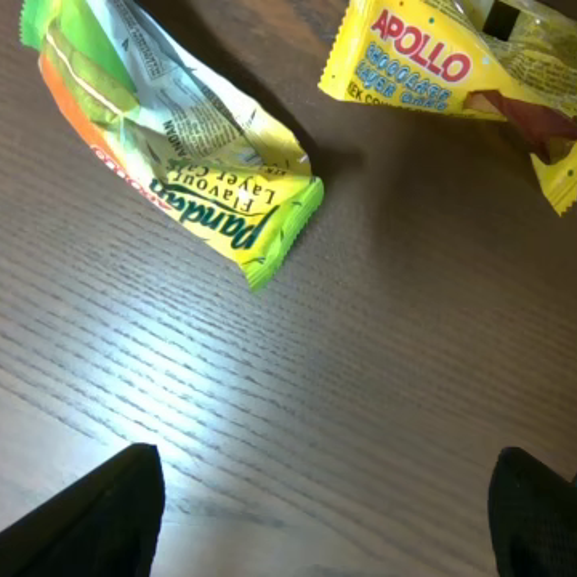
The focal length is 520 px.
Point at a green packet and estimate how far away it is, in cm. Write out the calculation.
Pixel: (175, 129)
Edges: (119, 173), (208, 68)
Apparent span = sqrt((208 - 119)^2 + (173 - 68)^2) = 138 px
Real span ≈ 4.8 cm
Distance = focal length * real span / apparent span = 520 * 4.8 / 138 = 18.1 cm
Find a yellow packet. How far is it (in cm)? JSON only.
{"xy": [534, 72], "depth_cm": 16.2}
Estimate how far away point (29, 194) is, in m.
0.203
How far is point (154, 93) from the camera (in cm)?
16.8
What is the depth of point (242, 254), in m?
0.187
